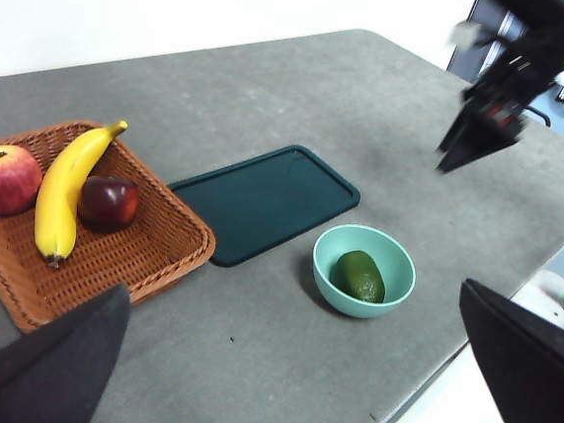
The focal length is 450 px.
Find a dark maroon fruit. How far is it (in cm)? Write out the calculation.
Pixel: (108, 202)
Opposite edges: (104, 234), (112, 178)
Apparent span = √((112 − 104)² + (234 − 178)²) = 57 px
Real span ≈ 6.9 cm
Depth = focal length × real span ÷ apparent span = 450 × 6.9 ÷ 57 = 54.5 cm
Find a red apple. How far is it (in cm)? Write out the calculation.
Pixel: (5, 179)
Opposite edges: (7, 145), (7, 215)
Apparent span = 215 − 145 = 70 px
Real span ≈ 7.9 cm
Depth = focal length × real span ÷ apparent span = 450 × 7.9 ÷ 70 = 50.8 cm
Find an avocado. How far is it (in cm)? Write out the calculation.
Pixel: (359, 278)
Opposite edges: (335, 263), (384, 287)
Apparent span = √((384 − 335)² + (287 − 263)²) = 55 px
Real span ≈ 6.3 cm
Depth = focal length × real span ÷ apparent span = 450 × 6.3 ÷ 55 = 51.5 cm
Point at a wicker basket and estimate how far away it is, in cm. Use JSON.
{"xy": [162, 246], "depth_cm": 52.7}
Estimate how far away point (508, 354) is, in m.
0.10
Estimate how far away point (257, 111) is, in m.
0.84
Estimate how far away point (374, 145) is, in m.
0.83
